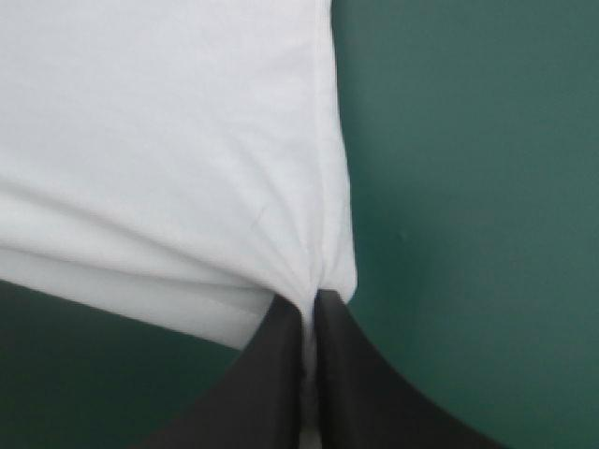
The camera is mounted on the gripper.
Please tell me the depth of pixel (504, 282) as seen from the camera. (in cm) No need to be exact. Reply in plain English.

The range from the camera to pixel (504, 282) is 27 cm.

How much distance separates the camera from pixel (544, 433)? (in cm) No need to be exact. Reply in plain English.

The distance from the camera to pixel (544, 433) is 26 cm.

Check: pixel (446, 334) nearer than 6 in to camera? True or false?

false

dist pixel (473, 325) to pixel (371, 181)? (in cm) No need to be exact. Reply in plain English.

The distance separating pixel (473, 325) and pixel (371, 181) is roughly 10 cm.

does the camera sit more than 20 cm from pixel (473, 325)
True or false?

true

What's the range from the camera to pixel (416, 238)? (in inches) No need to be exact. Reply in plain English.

Pixel (416, 238) has a depth from the camera of 11 in.

